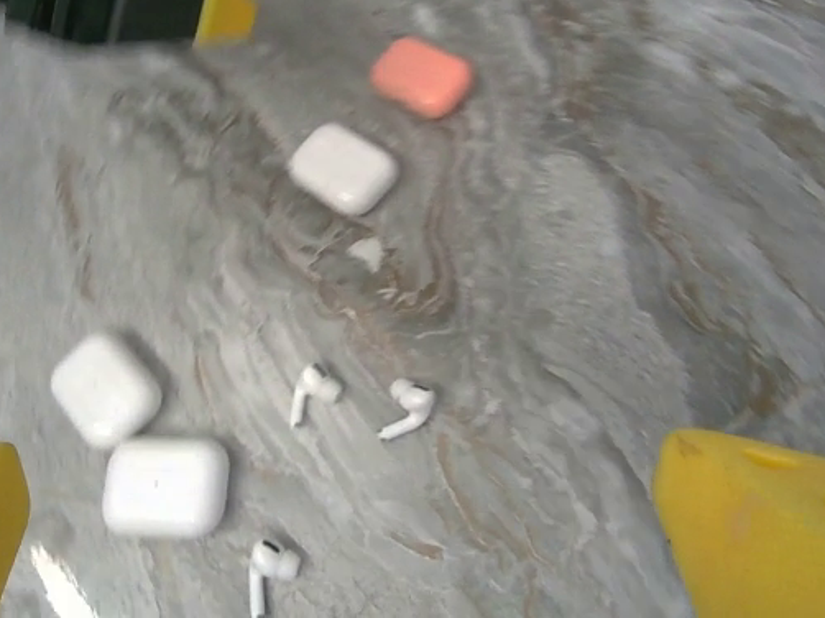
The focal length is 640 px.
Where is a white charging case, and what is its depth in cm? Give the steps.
Location: (168, 482)
Endpoints: (106, 485), (228, 490)
Apparent size = √((228 − 106)² + (490 − 485)²) = 122 px
True size ≈ 5.7 cm
Distance from the camera = focal length × true size ÷ apparent size = 640 × 5.7 ÷ 122 = 29.9 cm
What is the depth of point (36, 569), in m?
0.306
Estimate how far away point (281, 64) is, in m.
0.439
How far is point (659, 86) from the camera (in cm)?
37.7
